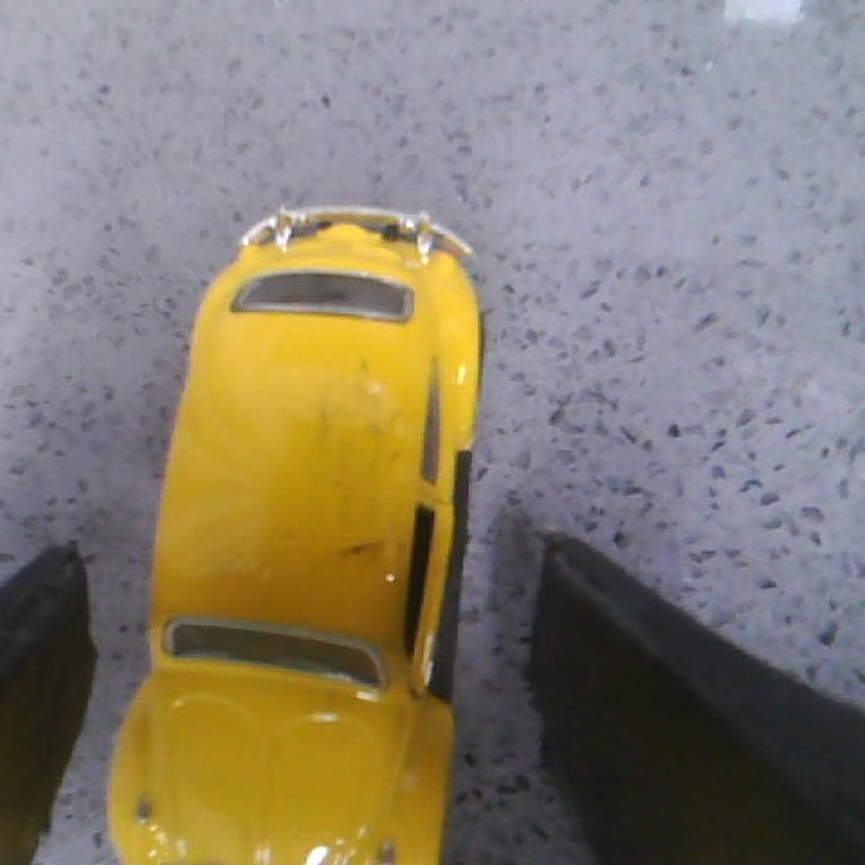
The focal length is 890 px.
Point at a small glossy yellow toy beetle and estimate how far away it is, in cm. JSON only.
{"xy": [289, 728], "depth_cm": 11.5}
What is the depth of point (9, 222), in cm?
17.4
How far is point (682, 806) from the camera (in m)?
0.076
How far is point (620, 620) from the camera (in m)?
0.090
